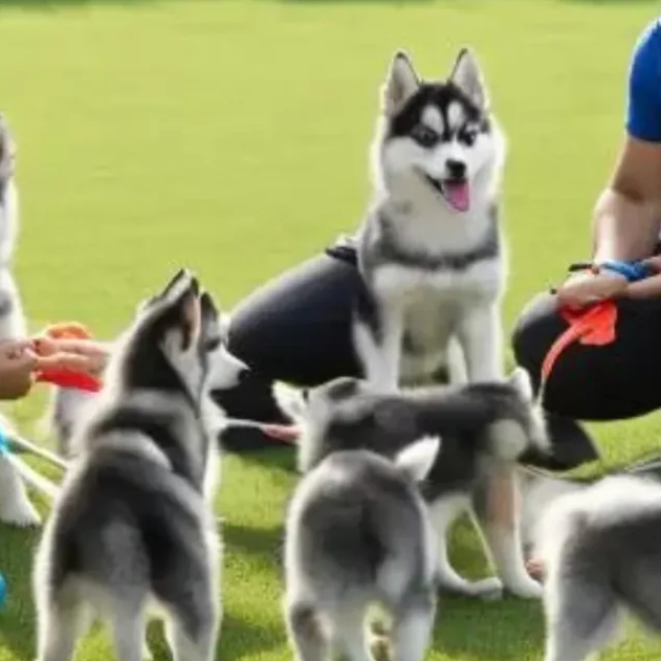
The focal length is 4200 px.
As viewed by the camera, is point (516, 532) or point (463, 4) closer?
point (516, 532)

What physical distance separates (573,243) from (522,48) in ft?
32.9

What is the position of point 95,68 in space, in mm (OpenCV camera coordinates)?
(-1377, -1537, 24687)

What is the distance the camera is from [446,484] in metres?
8.98

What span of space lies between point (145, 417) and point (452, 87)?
425 cm

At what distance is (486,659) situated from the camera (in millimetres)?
8355

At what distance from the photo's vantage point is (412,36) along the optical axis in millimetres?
26488

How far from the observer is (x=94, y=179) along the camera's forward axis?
1870 centimetres

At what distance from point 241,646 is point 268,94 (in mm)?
14603

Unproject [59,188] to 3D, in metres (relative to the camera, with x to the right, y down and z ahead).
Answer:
(-1.18, -0.62, 18.31)

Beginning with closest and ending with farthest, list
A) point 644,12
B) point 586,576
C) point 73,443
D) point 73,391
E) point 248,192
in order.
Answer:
1. point 586,576
2. point 73,443
3. point 73,391
4. point 248,192
5. point 644,12

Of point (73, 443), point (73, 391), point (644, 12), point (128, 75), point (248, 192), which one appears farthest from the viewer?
point (644, 12)

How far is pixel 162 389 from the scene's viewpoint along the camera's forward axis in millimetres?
8357

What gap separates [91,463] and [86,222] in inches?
354

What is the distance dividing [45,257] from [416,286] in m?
4.03

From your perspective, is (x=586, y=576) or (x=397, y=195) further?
(x=397, y=195)

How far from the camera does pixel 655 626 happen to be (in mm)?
7575

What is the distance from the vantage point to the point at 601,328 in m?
9.99

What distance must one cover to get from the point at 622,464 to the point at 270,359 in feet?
3.85

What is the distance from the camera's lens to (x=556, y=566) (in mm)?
7591

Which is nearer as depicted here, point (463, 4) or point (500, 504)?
point (500, 504)

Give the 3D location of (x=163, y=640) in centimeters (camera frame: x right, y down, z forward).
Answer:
(-34, 64, 866)

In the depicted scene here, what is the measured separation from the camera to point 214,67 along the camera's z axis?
2474cm
